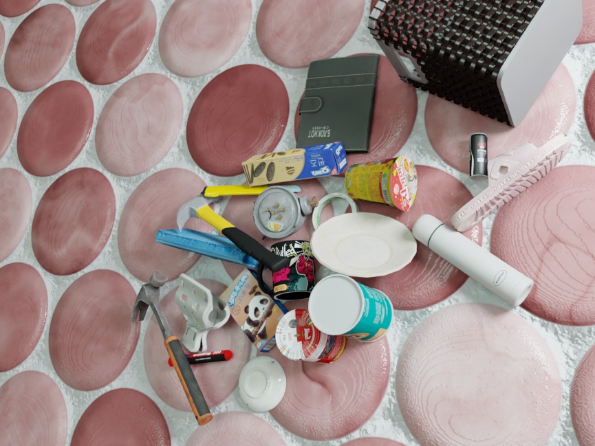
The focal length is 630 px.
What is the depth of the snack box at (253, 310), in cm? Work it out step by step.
Edges: (227, 287), (275, 342)
Real span across the line of sight ≈ 14.4 cm
Span in the image = √((275 - 227)² + (342 - 287)²) = 73 px
Depth = focal length × real span / span in the image = 630 × 14.4 / 73 = 124.3 cm
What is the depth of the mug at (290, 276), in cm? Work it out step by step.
Edges: (285, 240), (285, 300)
Real span across the line of sight ≈ 11.3 cm
Span in the image = 300 - 240 = 60 px
Depth = focal length × real span / span in the image = 630 × 11.3 / 60 = 118.7 cm
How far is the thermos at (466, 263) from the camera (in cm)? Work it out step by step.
Edges: (415, 222), (527, 296)
Real span across the line of sight ≈ 23.0 cm
Span in the image = √((527 - 415)² + (296 - 222)²) = 134 px
Depth = focal length × real span / span in the image = 630 × 23.0 / 134 = 108.1 cm
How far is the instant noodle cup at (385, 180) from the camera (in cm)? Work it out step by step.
Edges: (344, 183), (417, 183)
Real span across the line of sight ≈ 13.5 cm
Span in the image = 417 - 344 = 73 px
Depth = focal length × real span / span in the image = 630 × 13.5 / 73 = 116.5 cm
